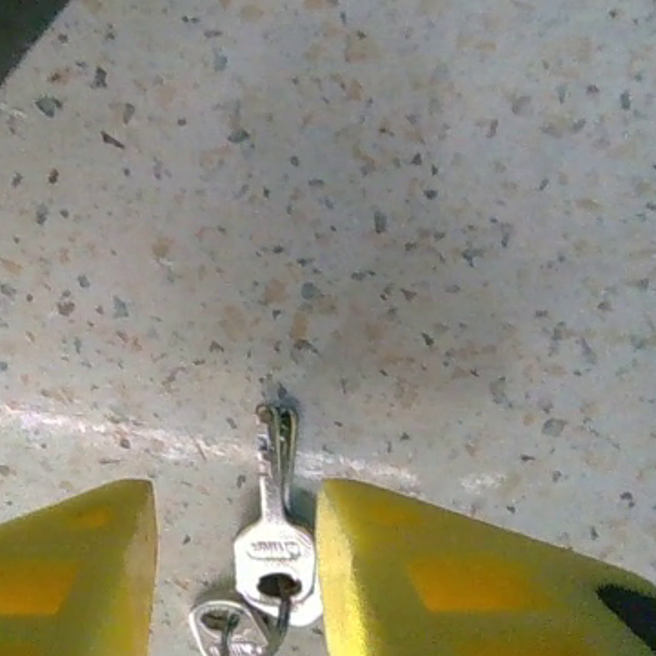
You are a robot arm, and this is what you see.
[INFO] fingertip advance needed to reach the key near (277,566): 22 millimeters
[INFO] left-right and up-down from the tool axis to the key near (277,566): 8 millimeters right and 36 millimeters down
